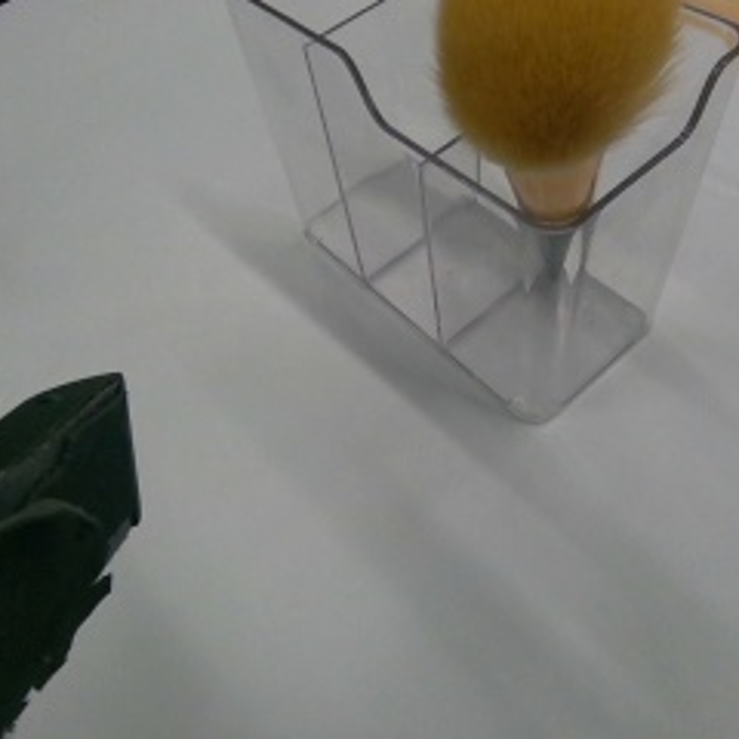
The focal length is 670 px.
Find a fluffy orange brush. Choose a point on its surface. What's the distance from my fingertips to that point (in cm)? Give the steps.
Where the fingertips would meet: at (439, 420), depth ≈ 11.2 cm
Fluffy orange brush: at (552, 66), depth ≈ 7.3 cm
Ahead = object depth - fingertip depth = 7.3 - 11.2 = -3.9 cm
Right of the fingertips ≈ 0.9 cm
Down from the fingertips ≈ -4.2 cm
Distance = √(ahead² + right² + down²) = √((-3.9)² + 0.9² + (-4.2)²) = 5.8 cm
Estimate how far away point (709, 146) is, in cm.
15.7
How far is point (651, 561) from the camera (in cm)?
18.0
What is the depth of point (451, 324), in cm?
20.7
